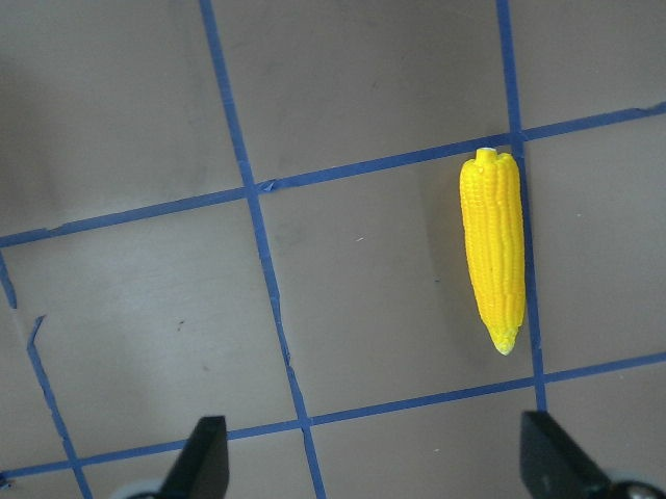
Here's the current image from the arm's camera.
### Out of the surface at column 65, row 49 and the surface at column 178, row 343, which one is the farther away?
The surface at column 178, row 343

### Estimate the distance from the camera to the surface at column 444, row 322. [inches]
18.2 inches

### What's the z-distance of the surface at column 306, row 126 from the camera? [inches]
16.4 inches

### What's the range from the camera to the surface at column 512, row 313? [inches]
16.4 inches

